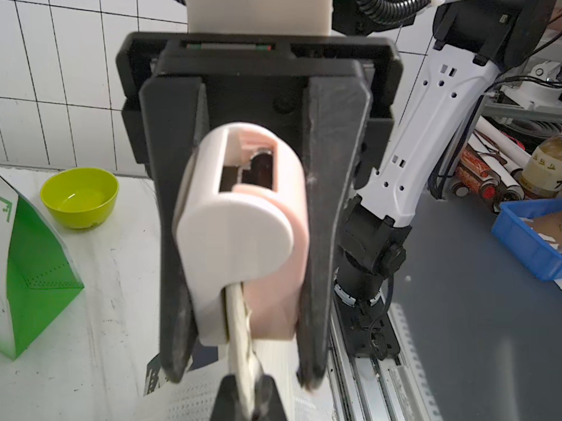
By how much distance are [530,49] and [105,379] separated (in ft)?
1.802

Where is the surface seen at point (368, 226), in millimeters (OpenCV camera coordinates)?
(105, 17, 485)

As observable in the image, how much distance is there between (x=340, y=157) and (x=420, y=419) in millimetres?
448

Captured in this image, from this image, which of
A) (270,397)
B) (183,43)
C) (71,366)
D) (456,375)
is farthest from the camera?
(456,375)

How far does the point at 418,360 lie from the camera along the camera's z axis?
0.527m

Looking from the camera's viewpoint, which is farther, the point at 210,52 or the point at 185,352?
the point at 210,52

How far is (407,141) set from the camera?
450 millimetres

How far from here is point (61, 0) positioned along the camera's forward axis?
56.1 cm

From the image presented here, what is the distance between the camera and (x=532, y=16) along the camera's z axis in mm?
368

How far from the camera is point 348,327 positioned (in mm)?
522

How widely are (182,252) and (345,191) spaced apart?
0.050 m

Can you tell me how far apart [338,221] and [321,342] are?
30 millimetres

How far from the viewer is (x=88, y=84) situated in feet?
2.133

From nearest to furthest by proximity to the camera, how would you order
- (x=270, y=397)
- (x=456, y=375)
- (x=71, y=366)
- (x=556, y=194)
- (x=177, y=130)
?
(x=270, y=397) → (x=177, y=130) → (x=71, y=366) → (x=456, y=375) → (x=556, y=194)

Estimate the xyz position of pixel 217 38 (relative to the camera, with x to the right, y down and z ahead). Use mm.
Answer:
(-24, -61, 137)

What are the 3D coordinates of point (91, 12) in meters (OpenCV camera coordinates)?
(-0.317, -0.310, 0.578)

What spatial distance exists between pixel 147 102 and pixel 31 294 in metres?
0.408

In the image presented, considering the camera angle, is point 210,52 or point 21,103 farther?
point 21,103

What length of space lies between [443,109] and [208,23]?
1.161 ft

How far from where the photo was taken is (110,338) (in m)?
0.451

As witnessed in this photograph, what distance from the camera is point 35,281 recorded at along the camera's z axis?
1.370 ft

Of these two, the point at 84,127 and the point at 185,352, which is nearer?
the point at 185,352

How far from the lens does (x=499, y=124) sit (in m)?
1.117
